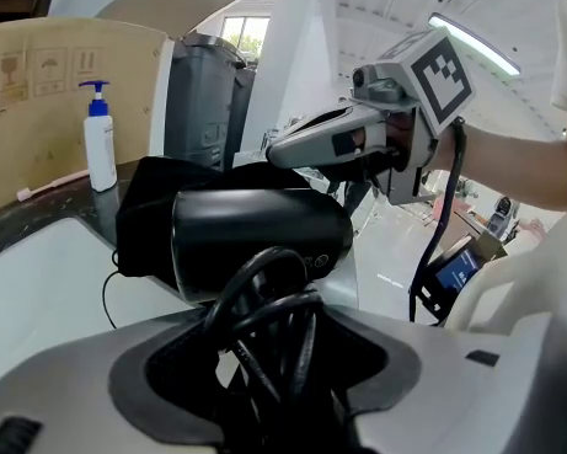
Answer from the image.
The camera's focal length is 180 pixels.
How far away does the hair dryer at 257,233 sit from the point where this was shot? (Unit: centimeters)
~11.4 centimeters
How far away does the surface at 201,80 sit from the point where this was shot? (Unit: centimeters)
~68.3 centimeters
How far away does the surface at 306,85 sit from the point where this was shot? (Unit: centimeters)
~395.3 centimeters
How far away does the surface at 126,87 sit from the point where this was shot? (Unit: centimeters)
~22.1 centimeters
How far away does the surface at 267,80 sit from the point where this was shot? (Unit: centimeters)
~103.8 centimeters
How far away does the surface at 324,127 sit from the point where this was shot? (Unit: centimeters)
~14.1 centimeters
